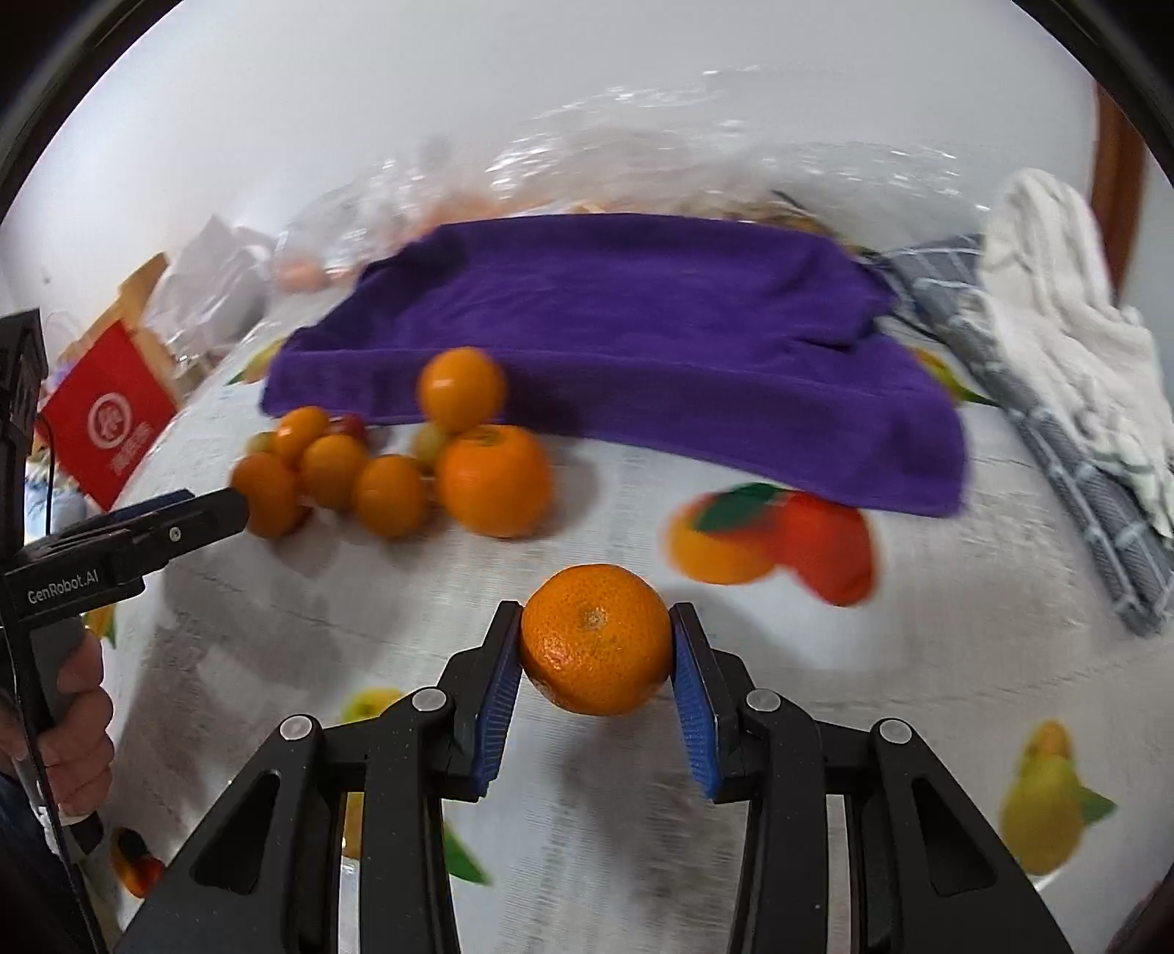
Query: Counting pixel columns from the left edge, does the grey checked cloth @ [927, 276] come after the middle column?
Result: Yes
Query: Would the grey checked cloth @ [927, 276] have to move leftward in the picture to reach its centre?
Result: Yes
